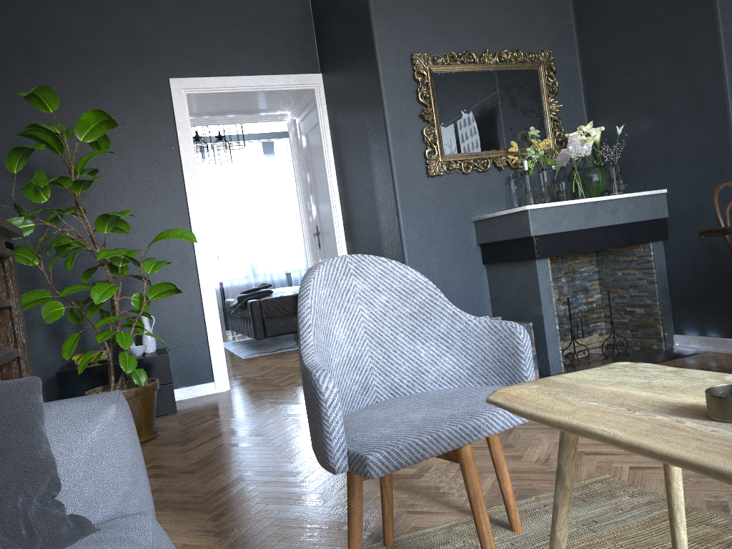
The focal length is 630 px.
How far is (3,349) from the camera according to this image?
9.64ft

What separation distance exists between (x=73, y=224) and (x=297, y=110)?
7.08ft

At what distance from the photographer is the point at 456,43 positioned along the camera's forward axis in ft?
13.3

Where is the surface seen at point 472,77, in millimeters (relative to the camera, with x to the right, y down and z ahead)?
(680, -1327, 4063)

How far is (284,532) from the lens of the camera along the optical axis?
193cm

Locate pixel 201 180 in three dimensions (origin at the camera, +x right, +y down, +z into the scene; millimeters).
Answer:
(-2353, -1487, 9051)

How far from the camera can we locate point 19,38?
4.23m

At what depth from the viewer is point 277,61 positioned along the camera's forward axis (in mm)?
4813

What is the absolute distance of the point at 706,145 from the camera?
11.6ft

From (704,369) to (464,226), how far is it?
159 centimetres

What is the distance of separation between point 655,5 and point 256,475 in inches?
134

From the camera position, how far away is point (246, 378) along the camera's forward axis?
16.6 ft

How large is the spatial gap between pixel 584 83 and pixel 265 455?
3.28 meters

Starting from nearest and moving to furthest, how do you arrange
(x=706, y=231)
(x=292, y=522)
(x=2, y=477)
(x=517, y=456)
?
(x=2, y=477), (x=292, y=522), (x=517, y=456), (x=706, y=231)

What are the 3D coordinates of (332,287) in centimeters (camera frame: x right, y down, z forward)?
(-9, 1, 167)

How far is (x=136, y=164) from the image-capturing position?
14.6 feet

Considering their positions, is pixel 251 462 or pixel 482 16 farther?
pixel 482 16

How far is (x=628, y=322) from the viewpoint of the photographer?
4130mm

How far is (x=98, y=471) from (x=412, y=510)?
1105 millimetres

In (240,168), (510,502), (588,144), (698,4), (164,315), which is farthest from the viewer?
(240,168)

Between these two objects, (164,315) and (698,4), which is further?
(164,315)

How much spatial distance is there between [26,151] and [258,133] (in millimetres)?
6504
